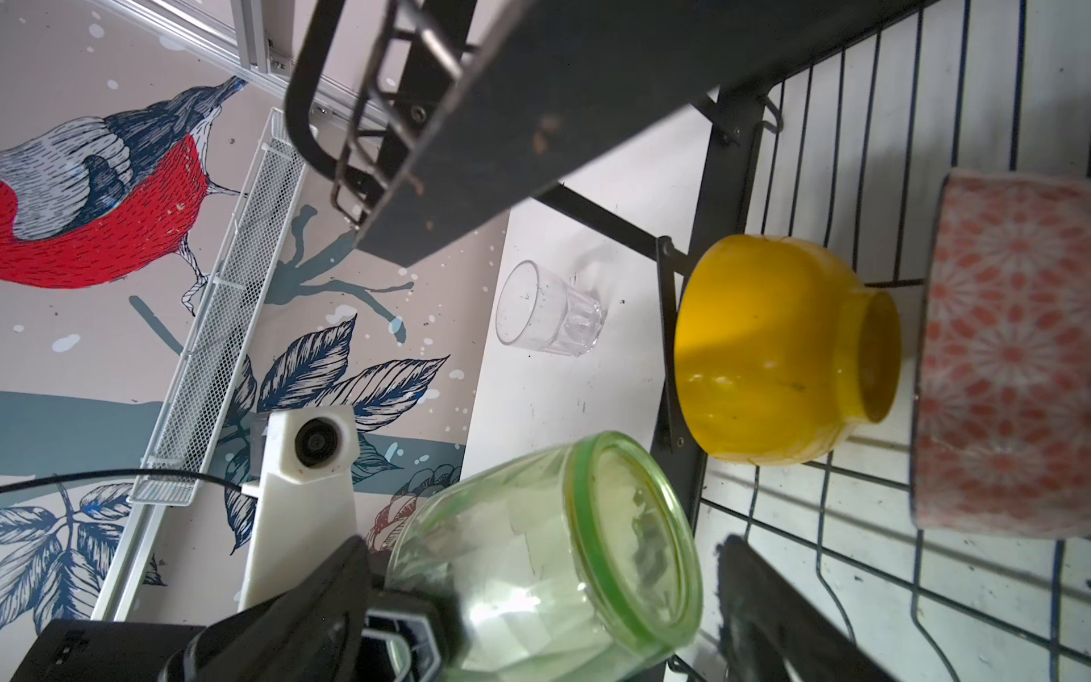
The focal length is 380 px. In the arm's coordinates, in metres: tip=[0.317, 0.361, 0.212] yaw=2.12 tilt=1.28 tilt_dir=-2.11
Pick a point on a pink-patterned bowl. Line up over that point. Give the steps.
Pink-patterned bowl: pixel (990, 399)
Where the gripper would land: (599, 556)
Gap right in the image ≈ 0.078 m
Gap up in the image ≈ 0.030 m
Image right, in the arm's axes = (cos(yaw), sin(yaw)) = (cos(2.12), sin(2.12)) = (-0.522, 0.853)
Image up, in the arm's axes = (-sin(yaw), cos(yaw)) = (-0.853, -0.522)
Move = gap right × image right + gap up × image up = 0.078 × (-0.522, 0.853) + 0.030 × (-0.853, -0.522) = (-0.066, 0.051) m
New position = tip + move = (0.317, 0.361) + (-0.066, 0.051) = (0.251, 0.412) m
Length of the move = √((-0.066)² + 0.051²) = 0.083 m
Lined up before the move (within 0.02 m)? 0.083 ≥ 0.02, so no
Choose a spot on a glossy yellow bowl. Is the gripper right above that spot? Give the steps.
Glossy yellow bowl: pixel (786, 339)
Where the gripper would land: (599, 556)
Gap right in the image ≈ 0.036 m
Gap up in the image ≈ 0.069 m
Image right, in the arm's axes = (cos(yaw), sin(yaw)) = (cos(2.12), sin(2.12)) = (-0.522, 0.853)
Image up, in the arm's axes = (-sin(yaw), cos(yaw)) = (-0.853, -0.522)
Move = gap right × image right + gap up × image up = 0.036 × (-0.522, 0.853) + 0.069 × (-0.853, -0.522) = (-0.078, -0.005) m
New position = tip + move = (0.317, 0.361) + (-0.078, -0.005) = (0.239, 0.356) m
Length of the move = √((-0.078)² + (-0.005)²) = 0.078 m
Lined up (within 0.02 m)? 0.078 ≥ 0.02, so no
